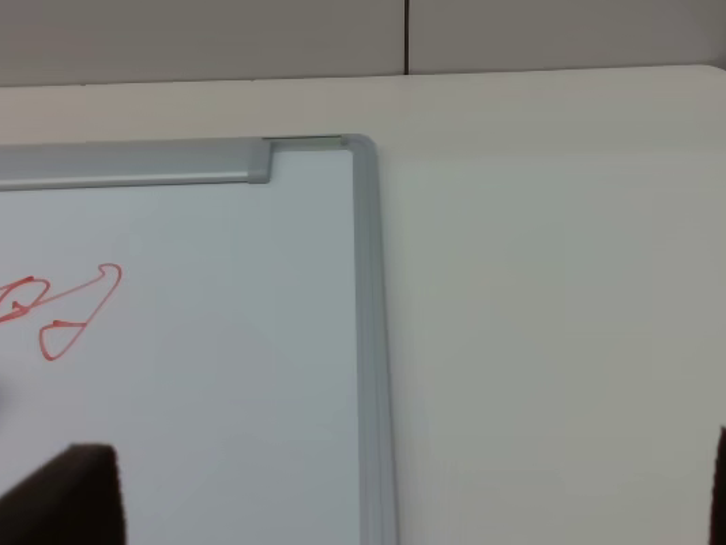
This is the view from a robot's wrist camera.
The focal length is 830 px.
Give an estimate of the distance between the spot at (x=523, y=10) and the scribble at (x=63, y=324). Answer in m. Return JSON.

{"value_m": 0.421}

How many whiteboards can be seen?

There is one whiteboard.

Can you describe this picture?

A whiteboard with a grey frame and some red marker lines on it lies on a plain white surface, with dark, blurry gripper parts at the edges of the view.

Which of these is closer to the viewer: the spot at (x=725, y=173) or the scribble at (x=63, y=324)? Return JSON.

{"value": "scribble at (x=63, y=324)"}

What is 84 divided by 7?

84 divided by 7 is 12.

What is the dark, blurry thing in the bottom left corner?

It looks like part of the gripper.

